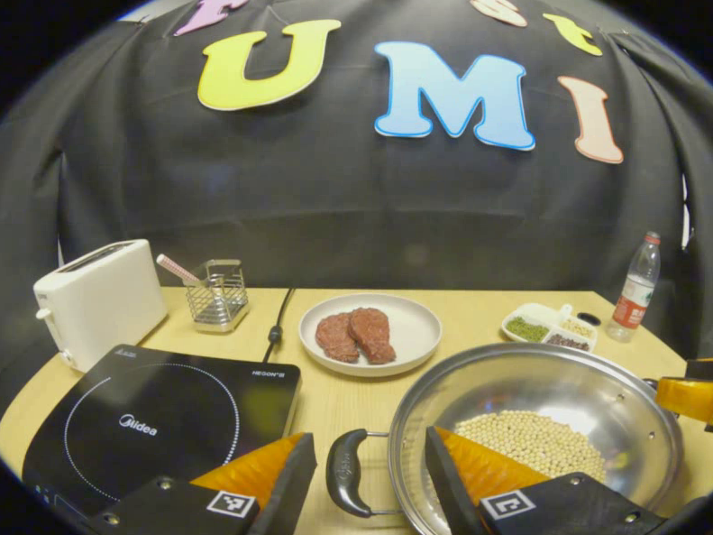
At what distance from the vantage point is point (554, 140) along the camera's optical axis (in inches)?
20.45

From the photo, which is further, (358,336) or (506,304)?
(506,304)

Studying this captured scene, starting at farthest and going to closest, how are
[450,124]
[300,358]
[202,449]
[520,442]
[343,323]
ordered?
[450,124] > [343,323] > [300,358] > [520,442] > [202,449]

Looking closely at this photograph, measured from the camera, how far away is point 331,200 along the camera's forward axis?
599 millimetres

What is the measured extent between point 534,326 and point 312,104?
0.659m

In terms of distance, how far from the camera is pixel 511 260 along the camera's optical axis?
2.041 ft

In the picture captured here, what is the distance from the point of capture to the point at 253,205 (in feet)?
1.965

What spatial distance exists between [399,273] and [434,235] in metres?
0.125

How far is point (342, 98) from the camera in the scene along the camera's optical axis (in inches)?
20.54

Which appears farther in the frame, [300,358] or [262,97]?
[262,97]

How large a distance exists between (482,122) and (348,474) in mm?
706

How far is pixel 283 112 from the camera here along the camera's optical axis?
0.530 m

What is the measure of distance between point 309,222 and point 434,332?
37.3 centimetres

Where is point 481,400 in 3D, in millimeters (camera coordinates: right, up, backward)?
(131, -155, -250)

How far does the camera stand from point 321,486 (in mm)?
181

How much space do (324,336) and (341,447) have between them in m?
0.262

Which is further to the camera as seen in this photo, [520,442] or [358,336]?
[358,336]

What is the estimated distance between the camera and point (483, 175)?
0.564m

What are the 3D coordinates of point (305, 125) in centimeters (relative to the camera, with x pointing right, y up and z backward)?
(-11.2, 34.6, -54.3)

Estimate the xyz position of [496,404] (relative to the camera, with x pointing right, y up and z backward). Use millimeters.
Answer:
(149, -164, -249)

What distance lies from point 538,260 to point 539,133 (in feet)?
1.202

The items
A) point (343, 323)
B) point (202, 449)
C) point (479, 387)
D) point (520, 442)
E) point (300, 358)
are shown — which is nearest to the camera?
point (202, 449)

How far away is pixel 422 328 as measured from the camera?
1.437ft
